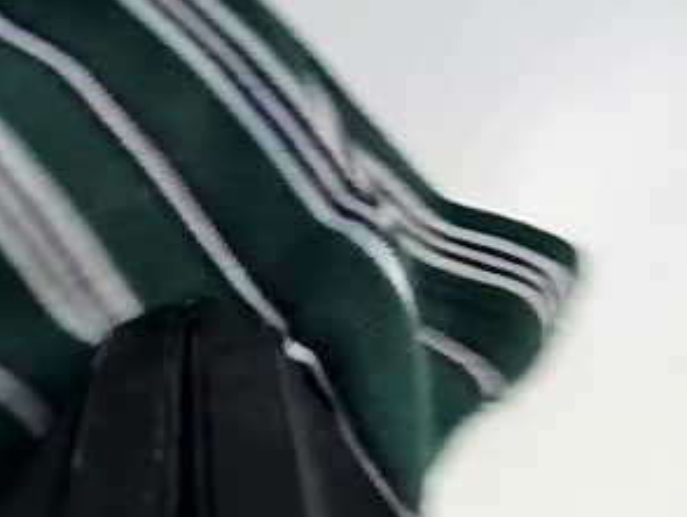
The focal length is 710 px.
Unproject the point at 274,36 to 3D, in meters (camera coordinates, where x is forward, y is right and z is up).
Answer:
(0.119, -0.012, 0.038)

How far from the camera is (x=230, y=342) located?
8.4cm

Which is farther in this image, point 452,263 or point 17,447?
point 452,263

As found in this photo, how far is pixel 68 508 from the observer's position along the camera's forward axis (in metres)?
0.058

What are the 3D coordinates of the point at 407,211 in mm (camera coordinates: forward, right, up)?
(120, 10, 8)

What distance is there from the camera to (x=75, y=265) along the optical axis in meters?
0.091

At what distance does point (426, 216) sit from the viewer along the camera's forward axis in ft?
0.401

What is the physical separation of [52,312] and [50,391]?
1.1 centimetres

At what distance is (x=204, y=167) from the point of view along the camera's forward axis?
4.12 inches

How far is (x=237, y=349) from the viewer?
0.083 m

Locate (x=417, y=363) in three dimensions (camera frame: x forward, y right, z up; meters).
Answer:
(0.106, 0.010, -0.015)

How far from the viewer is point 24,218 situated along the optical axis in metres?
0.089

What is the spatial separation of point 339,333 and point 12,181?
5.0 centimetres

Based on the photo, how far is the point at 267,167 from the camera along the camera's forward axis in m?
0.108

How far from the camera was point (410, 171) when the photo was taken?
12.3 centimetres

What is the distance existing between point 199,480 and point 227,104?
0.208ft

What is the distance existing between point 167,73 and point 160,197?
0.021 metres

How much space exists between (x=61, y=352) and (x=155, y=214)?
2.4 centimetres

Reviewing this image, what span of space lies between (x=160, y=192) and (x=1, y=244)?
0.079 feet
